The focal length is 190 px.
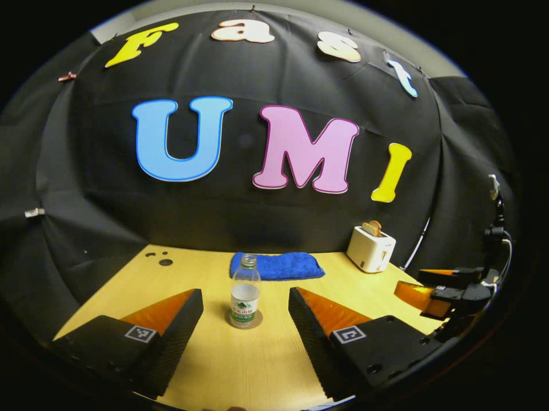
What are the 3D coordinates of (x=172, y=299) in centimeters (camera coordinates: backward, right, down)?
(-10.8, -7.5, 8.2)

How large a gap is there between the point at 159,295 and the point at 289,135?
2.255ft

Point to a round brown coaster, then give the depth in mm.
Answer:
(258,321), 377 mm

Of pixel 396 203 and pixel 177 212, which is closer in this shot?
pixel 177 212

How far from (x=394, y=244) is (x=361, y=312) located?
35.5 cm

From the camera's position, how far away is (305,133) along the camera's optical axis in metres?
0.56

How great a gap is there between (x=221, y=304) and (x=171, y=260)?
317mm

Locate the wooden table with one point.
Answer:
[247,365]

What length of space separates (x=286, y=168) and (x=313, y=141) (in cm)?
14.1

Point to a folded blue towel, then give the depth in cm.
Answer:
[277, 266], 65.6 cm

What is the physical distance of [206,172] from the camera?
21.30 inches

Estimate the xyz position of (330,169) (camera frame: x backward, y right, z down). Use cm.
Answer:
(-61.7, 19.7, -14.0)

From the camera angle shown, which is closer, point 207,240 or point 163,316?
point 163,316

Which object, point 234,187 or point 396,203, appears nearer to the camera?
point 234,187

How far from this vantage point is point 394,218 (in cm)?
76.7

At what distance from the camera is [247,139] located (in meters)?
0.55

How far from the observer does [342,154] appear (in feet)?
1.99

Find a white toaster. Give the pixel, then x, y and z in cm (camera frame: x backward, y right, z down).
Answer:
[370, 249], at (-64.6, 38.6, 19.1)

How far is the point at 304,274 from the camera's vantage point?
608mm

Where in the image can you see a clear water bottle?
(245, 297)

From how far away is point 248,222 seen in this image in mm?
680

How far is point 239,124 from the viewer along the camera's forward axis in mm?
527
